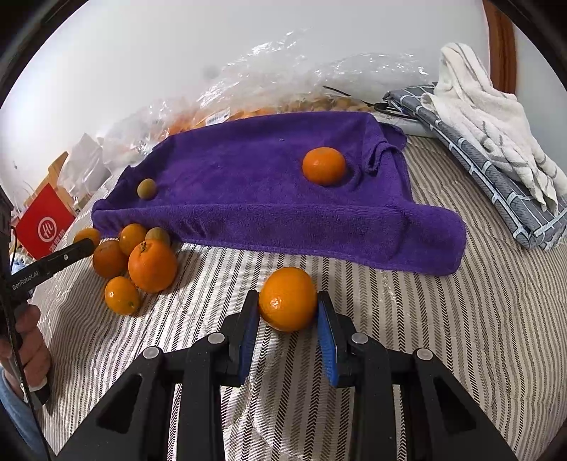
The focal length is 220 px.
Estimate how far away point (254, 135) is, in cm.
28.8
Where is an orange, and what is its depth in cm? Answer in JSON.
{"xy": [323, 165], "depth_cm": 17.6}
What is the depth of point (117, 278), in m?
0.133
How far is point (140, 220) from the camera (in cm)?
17.1
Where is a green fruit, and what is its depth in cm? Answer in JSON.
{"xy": [147, 188], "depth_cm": 22.9}
